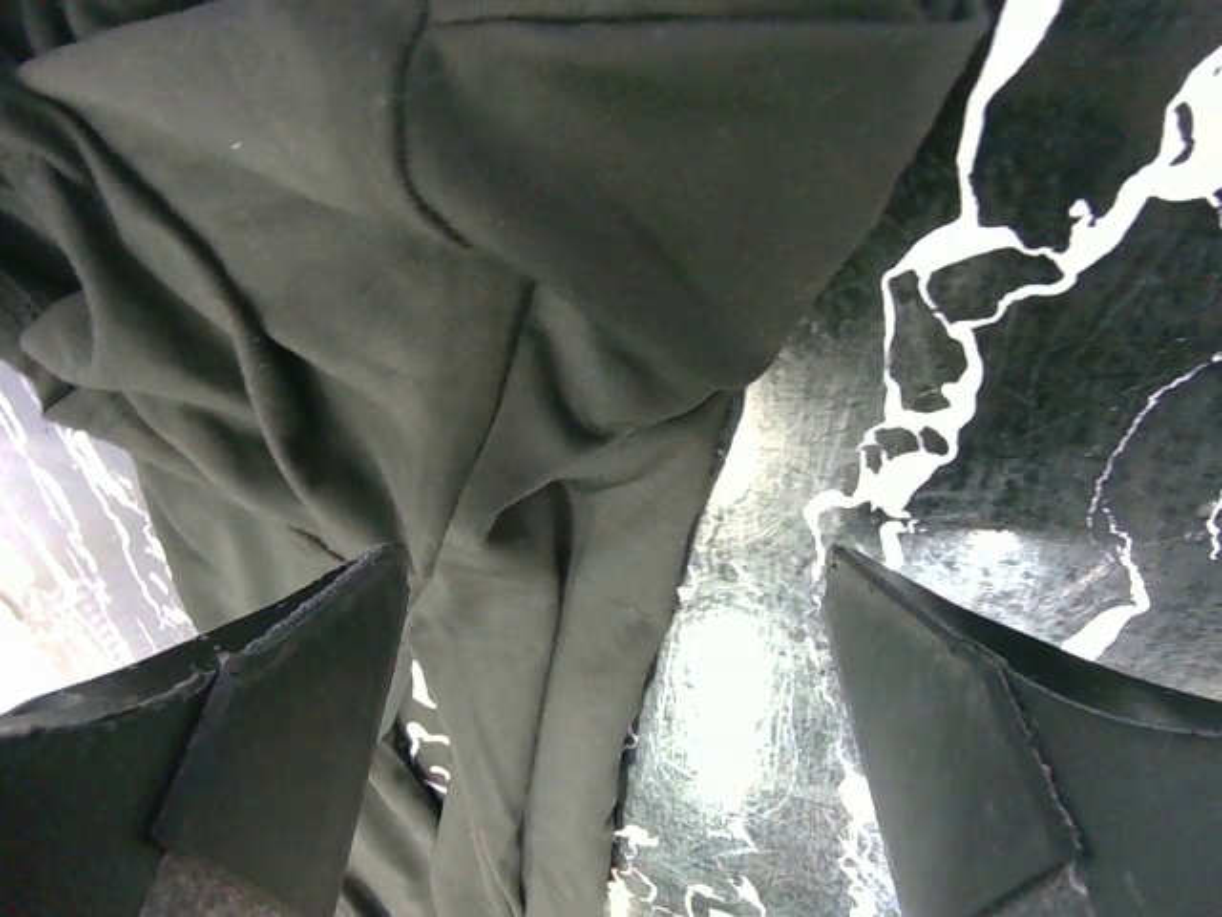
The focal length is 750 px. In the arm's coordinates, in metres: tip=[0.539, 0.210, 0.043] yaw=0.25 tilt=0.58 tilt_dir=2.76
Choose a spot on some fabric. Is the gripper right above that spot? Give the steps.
Fabric: pixel (430, 277)
Spot straight below the gripper: (669, 494)
Error right in the picture ≈ -0.040 m
Error up in the picture ≈ 0.052 m
Picture right, in the arm's axes = (cos(yaw), sin(yaw)) = (cos(0.25), sin(0.25)) = (0.969, 0.247)
Picture up, in the arm's axes = (-sin(yaw), cos(yaw)) = (-0.247, 0.969)
Move = error right * picture right + error up * picture up = -0.040 * (0.969, 0.247) + 0.052 * (-0.247, 0.969) = (-0.052, 0.041) m
Target = tip + move = (0.539, 0.210) + (-0.052, 0.041) = (0.487, 0.251) m
Length of the move = sqrt((-0.052)^2 + 0.041^2) = 0.066 m
Lined up (within 0.02 m)? 0.066 >= 0.02, so no
